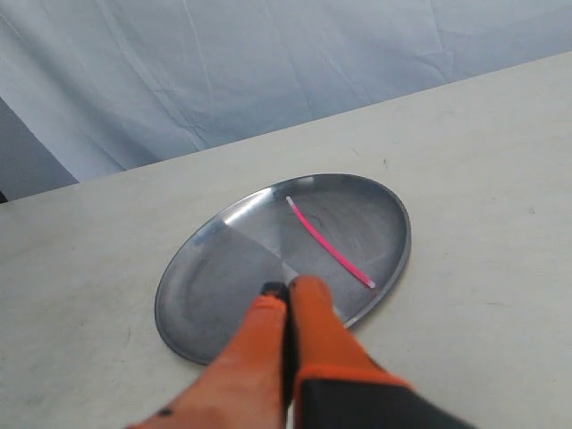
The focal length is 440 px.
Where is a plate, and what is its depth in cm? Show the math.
Position in the image: (255, 243)
Endpoints: (157, 295), (409, 229)
Size in pixels = sqrt((409 - 157)^2 + (295 - 229)^2) = 260 px
Actual size: about 25.0 cm
Depth = focal length * actual size / size in pixels = 440 * 25.0 / 260 = 42.3 cm
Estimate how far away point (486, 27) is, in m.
0.66
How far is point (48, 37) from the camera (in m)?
0.82
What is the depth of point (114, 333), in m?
0.44
